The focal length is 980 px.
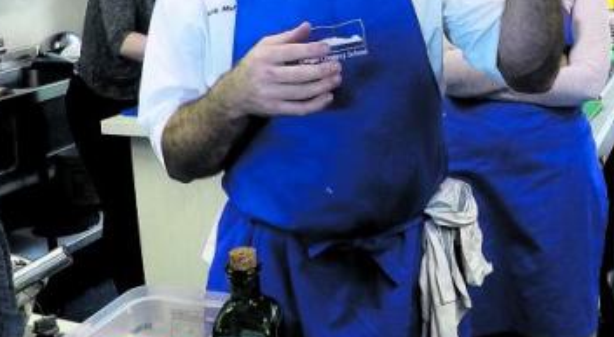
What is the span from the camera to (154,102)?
172 cm

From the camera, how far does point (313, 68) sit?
1.43 meters

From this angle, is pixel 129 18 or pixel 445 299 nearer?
pixel 445 299

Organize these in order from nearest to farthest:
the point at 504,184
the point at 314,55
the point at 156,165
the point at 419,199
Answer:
the point at 314,55
the point at 419,199
the point at 504,184
the point at 156,165

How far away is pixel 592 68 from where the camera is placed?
7.94 ft

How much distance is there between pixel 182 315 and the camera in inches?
54.5

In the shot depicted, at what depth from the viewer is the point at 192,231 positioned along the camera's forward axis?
3196 mm

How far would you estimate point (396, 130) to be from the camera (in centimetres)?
164

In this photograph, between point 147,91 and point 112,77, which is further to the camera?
point 112,77

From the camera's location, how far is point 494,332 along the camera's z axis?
106 inches

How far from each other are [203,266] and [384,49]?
5.71ft

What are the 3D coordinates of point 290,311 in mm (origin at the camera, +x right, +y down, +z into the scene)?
(-25, 241, 1684)

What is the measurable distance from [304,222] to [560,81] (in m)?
1.04

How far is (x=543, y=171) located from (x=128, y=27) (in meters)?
1.65

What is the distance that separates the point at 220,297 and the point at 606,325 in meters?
2.58

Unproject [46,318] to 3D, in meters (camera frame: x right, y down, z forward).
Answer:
(-0.36, 0.21, 1.44)

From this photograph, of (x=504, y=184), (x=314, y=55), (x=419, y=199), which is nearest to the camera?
(x=314, y=55)

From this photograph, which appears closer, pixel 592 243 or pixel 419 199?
pixel 419 199

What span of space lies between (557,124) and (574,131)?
7cm

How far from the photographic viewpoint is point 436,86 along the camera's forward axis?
1717 mm

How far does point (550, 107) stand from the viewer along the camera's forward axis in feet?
8.14

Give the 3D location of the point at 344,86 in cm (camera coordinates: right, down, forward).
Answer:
(6, -14, 163)

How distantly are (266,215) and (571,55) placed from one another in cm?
115
